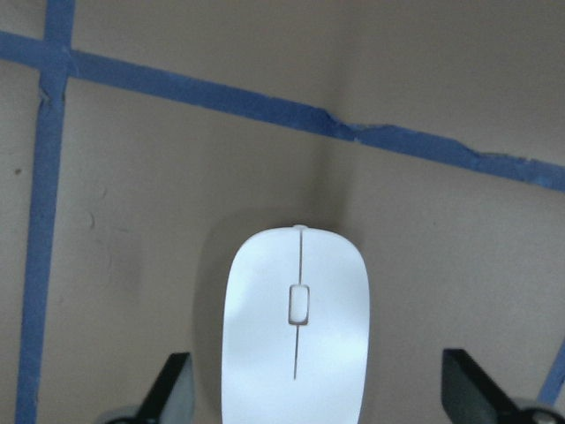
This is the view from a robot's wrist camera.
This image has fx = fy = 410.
What planar move lines the claw up with the mouse at (297, 308), no forward motion in metres? No need to be exact. Answer: left: 0.01, then up: 0.02
